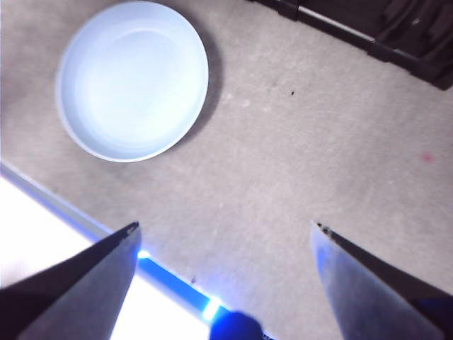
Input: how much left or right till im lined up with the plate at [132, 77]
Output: left: 5.0 inches
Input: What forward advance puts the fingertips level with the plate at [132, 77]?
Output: 12.2 inches
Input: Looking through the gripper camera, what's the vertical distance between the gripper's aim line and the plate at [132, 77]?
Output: up: 1.3 inches
